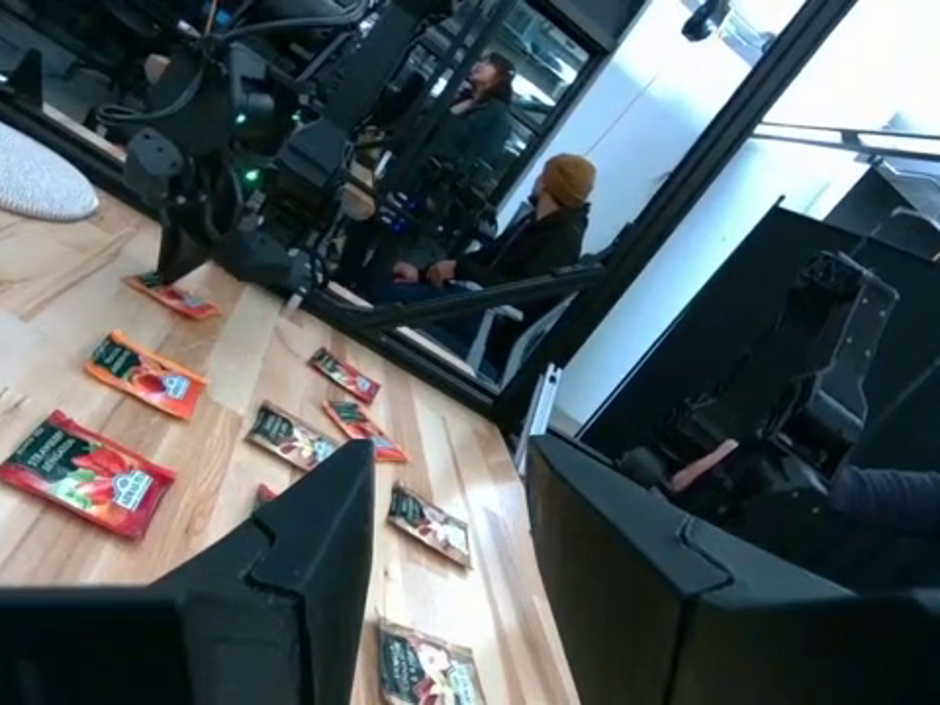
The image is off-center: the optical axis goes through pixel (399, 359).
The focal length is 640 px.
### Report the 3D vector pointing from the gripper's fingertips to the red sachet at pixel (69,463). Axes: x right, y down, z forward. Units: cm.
(-18.1, 3.5, 21.8)

